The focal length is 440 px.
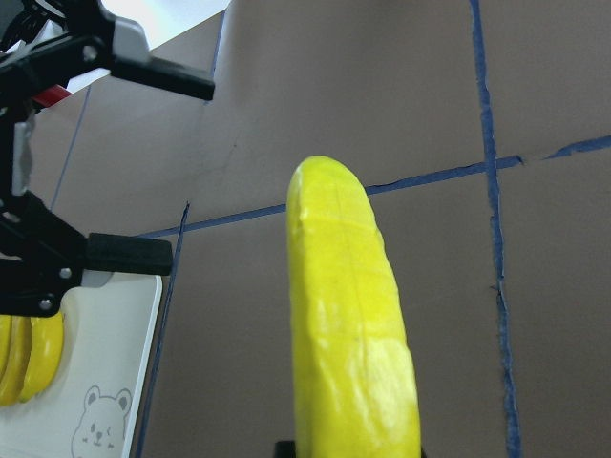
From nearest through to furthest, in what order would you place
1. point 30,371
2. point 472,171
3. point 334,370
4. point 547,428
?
point 334,370 < point 547,428 < point 472,171 < point 30,371

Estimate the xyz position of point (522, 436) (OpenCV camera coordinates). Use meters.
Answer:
(0.150, 0.145, 0.306)

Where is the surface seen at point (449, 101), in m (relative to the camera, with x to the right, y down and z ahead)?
(0.140, -0.124, 0.434)

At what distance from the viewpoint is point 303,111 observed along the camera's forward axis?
1.798 ft

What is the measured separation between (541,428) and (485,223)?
15.8cm

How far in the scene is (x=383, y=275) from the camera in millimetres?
129

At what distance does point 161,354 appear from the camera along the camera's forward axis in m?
0.54

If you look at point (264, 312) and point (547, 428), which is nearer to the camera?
point (547, 428)

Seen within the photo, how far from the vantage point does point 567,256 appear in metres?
0.33

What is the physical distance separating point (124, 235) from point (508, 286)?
558 millimetres

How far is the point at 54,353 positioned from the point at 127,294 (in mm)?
152

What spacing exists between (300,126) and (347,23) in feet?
0.49

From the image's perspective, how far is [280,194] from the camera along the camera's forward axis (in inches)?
20.49

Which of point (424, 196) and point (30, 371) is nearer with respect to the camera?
point (424, 196)

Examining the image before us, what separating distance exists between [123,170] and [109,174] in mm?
41

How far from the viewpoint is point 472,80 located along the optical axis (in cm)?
42.8

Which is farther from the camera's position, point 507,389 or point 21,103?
point 507,389

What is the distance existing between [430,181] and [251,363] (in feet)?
0.84

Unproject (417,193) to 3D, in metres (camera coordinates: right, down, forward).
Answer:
(0.105, -0.033, 0.418)

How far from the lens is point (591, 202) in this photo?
0.33 meters

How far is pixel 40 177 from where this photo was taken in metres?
0.93

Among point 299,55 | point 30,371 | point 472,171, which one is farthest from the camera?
point 30,371

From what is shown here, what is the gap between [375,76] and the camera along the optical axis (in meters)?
0.50
